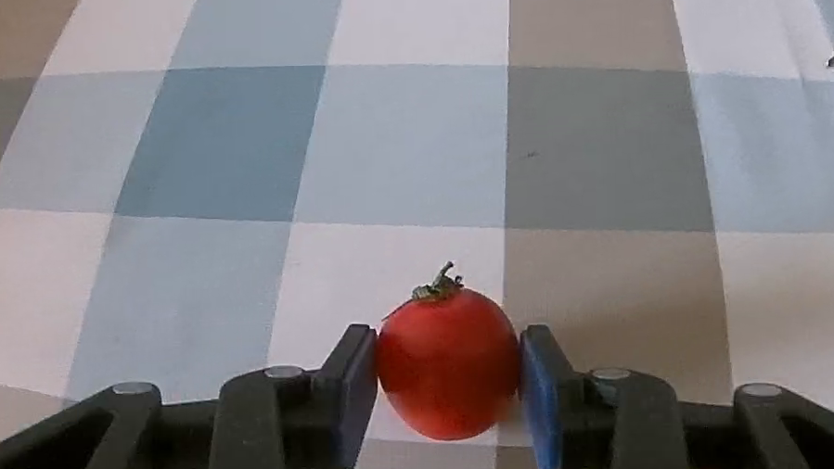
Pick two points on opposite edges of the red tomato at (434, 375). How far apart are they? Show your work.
Real size ≈ 3.2 cm
Opposite edges: (397, 412), (502, 311)
Size in the image = √((502 - 397)² + (412 - 311)²) = 146 px
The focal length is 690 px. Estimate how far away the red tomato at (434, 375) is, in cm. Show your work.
Depth = focal length × real size / size in the image = 690 × 3.2 / 146 = 15.1 cm
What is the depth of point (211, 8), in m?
0.268
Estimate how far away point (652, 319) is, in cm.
18.8
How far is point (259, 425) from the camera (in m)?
0.085
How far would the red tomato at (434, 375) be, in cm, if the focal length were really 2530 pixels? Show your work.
Depth = focal length × real size / size in the image = 2530 × 3.2 / 146 = 55.5 cm
